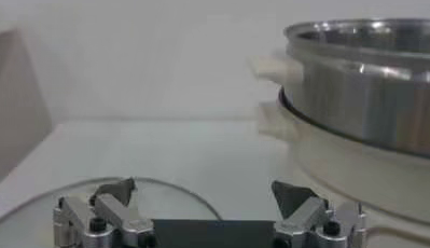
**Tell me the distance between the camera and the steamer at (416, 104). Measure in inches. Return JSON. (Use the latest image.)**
{"result_in": 10.3}

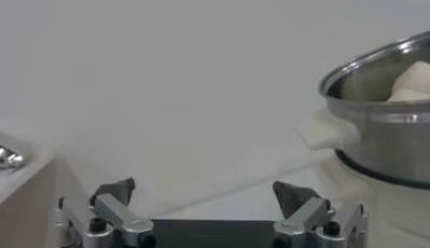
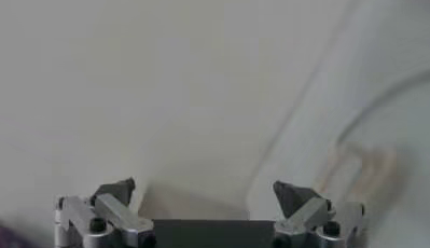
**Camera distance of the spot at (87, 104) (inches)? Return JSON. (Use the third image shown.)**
{"result_in": 27.6}

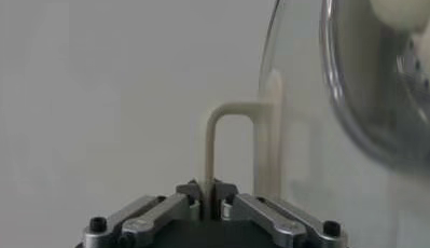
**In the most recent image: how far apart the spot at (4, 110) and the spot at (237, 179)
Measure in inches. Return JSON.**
{"result_in": 14.7}

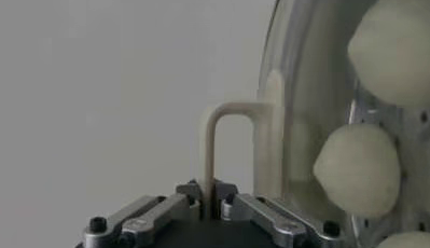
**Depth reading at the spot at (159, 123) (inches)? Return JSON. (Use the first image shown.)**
{"result_in": 27.9}

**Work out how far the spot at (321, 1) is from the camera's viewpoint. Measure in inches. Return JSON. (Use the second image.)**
{"result_in": 25.0}

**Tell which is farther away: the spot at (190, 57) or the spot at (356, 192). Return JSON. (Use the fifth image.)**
{"result": "spot at (190, 57)"}

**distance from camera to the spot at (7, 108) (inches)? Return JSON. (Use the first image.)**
{"result_in": 28.6}

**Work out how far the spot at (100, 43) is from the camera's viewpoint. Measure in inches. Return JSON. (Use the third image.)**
{"result_in": 26.2}

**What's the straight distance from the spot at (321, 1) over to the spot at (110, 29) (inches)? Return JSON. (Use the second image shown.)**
{"result_in": 15.4}

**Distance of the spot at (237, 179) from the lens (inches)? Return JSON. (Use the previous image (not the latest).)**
{"result_in": 21.9}

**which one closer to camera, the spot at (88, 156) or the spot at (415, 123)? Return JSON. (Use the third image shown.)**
{"result": "spot at (415, 123)"}

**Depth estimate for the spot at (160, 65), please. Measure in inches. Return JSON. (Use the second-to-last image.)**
{"result_in": 20.6}

